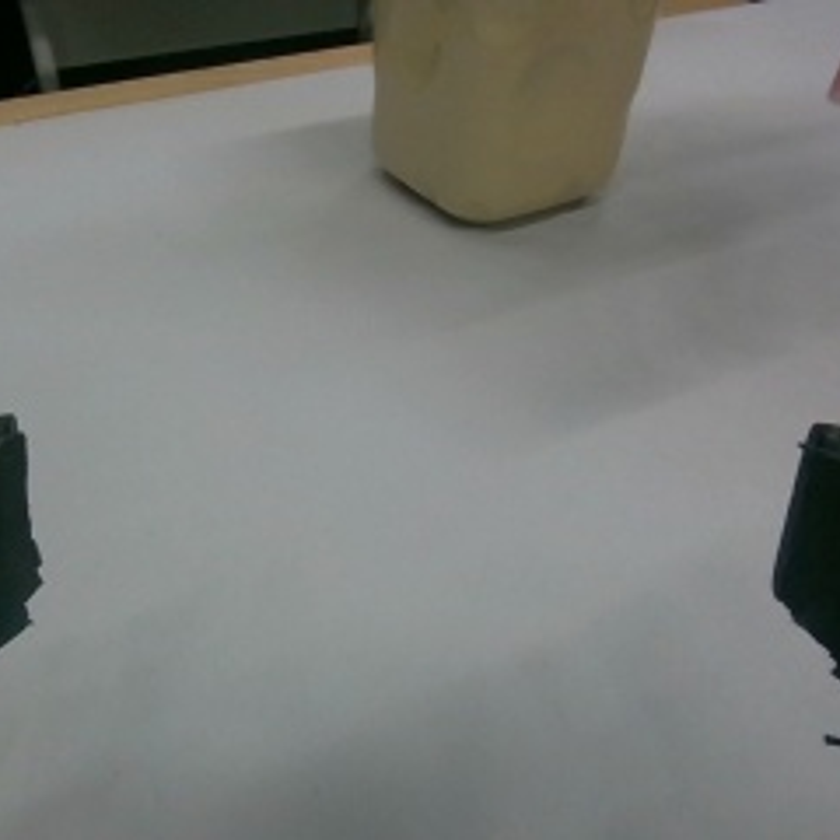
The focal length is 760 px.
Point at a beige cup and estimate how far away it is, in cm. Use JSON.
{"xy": [505, 75], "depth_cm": 24.9}
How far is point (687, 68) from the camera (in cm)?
43.9
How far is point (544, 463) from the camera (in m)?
0.202
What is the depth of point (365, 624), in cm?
16.6
